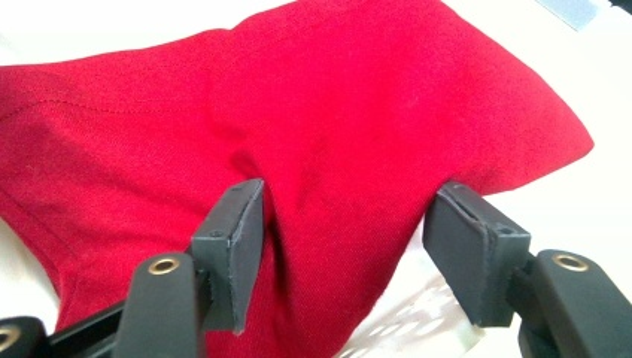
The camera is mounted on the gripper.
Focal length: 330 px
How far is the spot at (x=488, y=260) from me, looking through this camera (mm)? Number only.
68
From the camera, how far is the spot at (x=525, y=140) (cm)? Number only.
9.9
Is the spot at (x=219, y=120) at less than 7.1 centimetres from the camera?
nope
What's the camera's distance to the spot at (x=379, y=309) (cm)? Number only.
15.8
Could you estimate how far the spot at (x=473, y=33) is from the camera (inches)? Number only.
4.6
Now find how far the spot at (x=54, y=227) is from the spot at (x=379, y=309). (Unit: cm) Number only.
13.7
